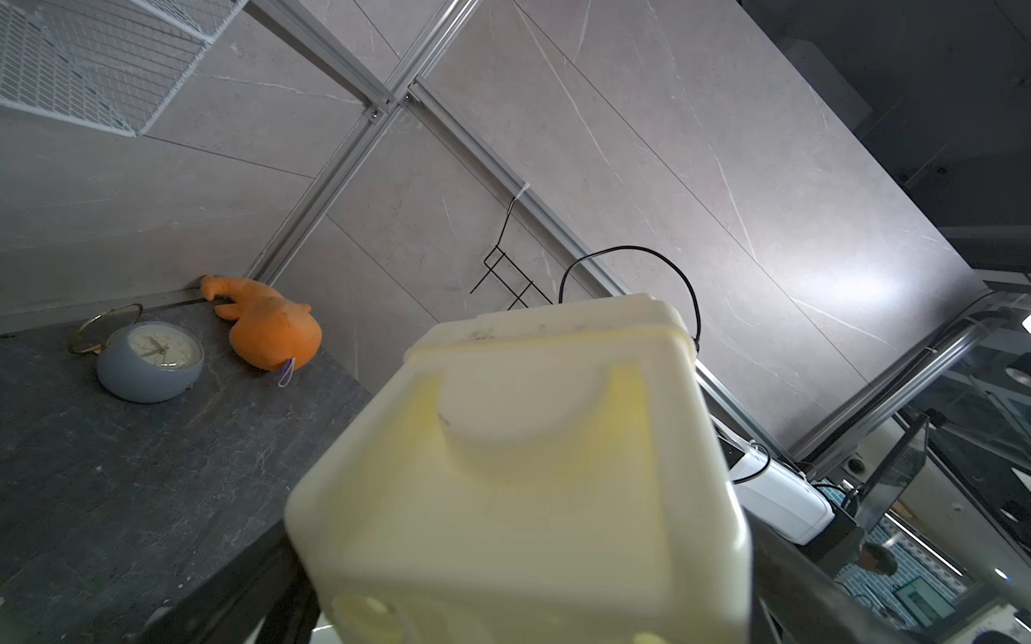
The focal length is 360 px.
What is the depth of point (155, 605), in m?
0.305
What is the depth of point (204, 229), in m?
0.535
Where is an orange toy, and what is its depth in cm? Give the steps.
Pixel: (277, 331)
Opposite edges: (201, 280), (312, 357)
Span in pixels = sqrt((312 - 201)**2 + (357 - 280)**2) = 135 px
Physical span ~ 22.1 cm
Distance = focal length * physical span / span in pixels = 360 * 22.1 / 135 = 58.9 cm
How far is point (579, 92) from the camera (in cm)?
64.0
